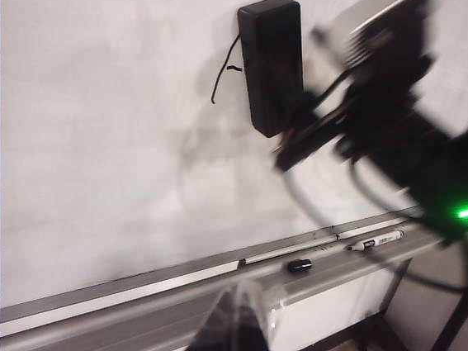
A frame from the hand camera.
what's the side-to-side gap from the fingers to the silver-grey tray @ 163,285
Measure in mm.

Left 117 millimeters.

What is the current distance between the fingertips and the black magnetic whiteboard eraser @ 272,63? Measure in mm.

Around 265 millimeters.

The silver-grey tray @ 163,285: still ahead of the fingertips after they advance 180 millimeters in the direction they face? (yes/no)

Yes.

